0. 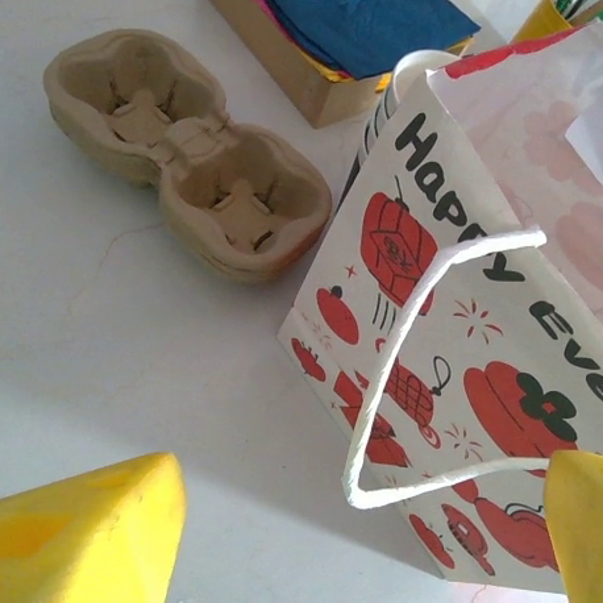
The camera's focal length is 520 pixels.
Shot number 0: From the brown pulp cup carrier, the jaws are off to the right as seen in the photo.
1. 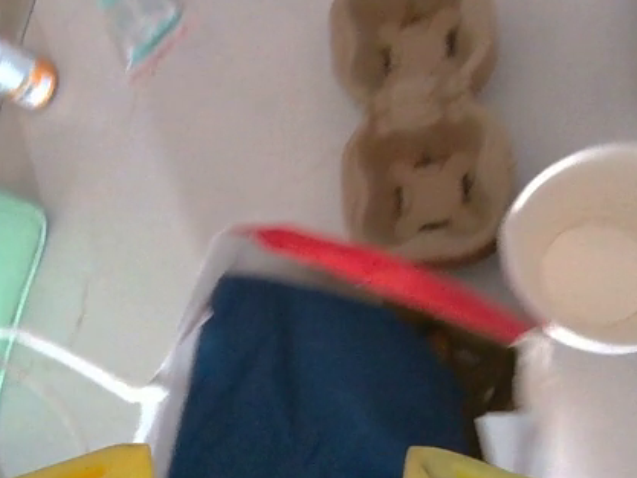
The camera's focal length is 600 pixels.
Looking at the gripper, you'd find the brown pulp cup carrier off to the right in this shot.
